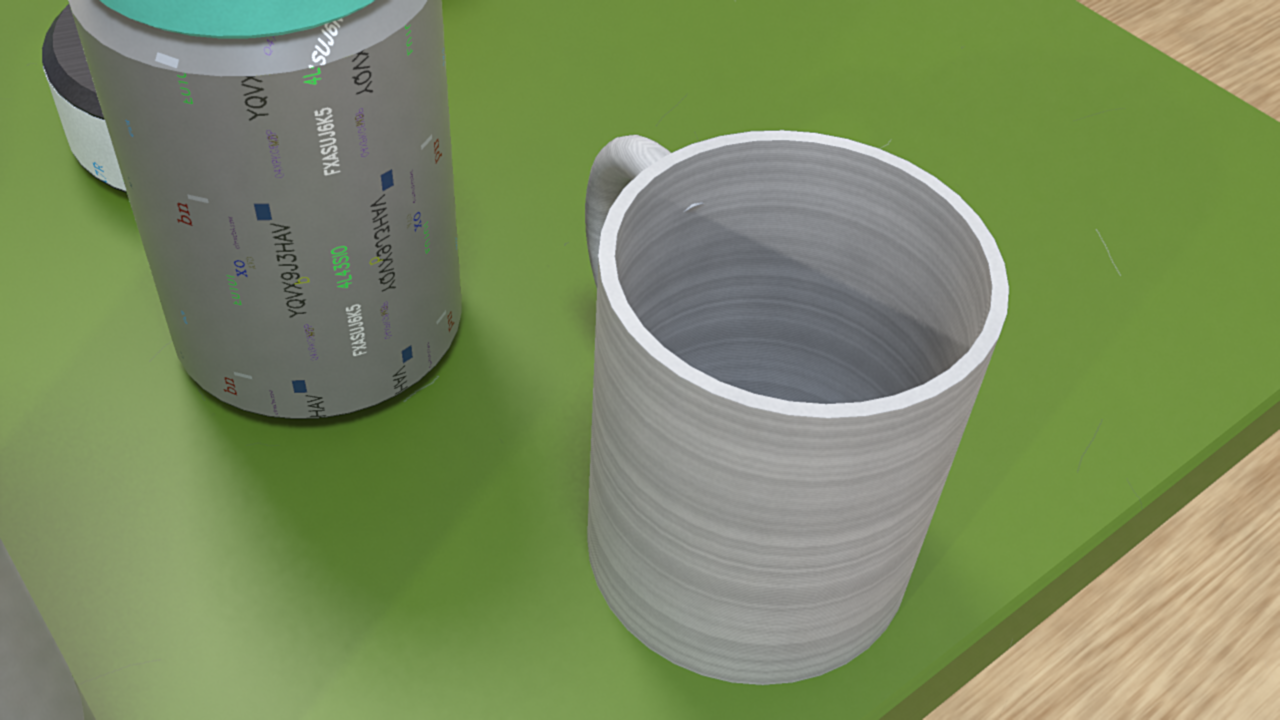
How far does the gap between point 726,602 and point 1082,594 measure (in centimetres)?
111.3

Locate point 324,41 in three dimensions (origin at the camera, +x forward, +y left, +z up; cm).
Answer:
(26.0, 6.1, 6.2)

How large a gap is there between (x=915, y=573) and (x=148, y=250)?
19.4cm

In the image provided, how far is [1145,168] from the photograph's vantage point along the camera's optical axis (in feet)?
1.390

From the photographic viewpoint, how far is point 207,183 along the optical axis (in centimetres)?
27.6

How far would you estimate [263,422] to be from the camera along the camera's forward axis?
33.7 centimetres

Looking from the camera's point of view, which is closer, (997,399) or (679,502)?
(679,502)

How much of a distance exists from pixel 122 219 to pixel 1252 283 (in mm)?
327

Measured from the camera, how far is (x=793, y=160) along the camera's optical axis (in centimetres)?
28.0

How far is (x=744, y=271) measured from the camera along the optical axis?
30.4 cm

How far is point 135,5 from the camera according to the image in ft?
0.824

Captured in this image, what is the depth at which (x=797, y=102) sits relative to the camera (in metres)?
0.437

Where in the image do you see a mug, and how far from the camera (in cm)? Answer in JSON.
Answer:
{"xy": [792, 313], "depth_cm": 31.3}

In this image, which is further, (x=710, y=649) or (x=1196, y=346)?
(x=1196, y=346)

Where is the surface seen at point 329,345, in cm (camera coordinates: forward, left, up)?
(31.4, 7.3, 0.3)

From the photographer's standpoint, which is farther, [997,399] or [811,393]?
[997,399]

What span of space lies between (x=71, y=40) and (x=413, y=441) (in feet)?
0.522

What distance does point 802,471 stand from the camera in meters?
0.238
